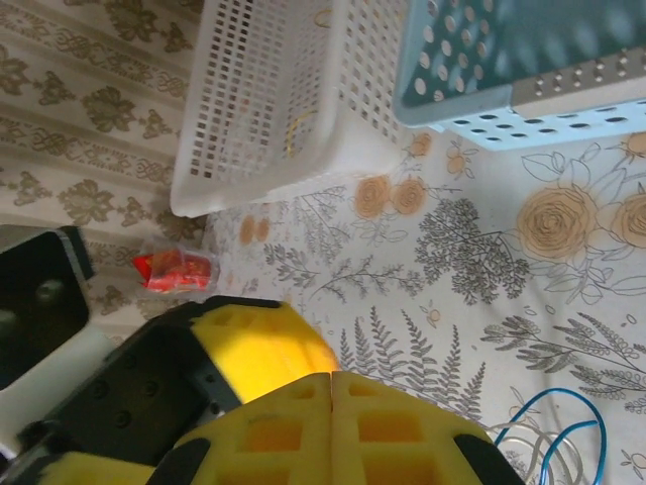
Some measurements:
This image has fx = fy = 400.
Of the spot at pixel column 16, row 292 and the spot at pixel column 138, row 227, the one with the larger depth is the spot at pixel column 138, row 227.
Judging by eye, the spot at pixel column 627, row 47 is 20 cm from the camera.
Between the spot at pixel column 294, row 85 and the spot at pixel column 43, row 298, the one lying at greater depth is the spot at pixel column 294, row 85.
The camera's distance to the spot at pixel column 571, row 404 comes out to 19 cm.
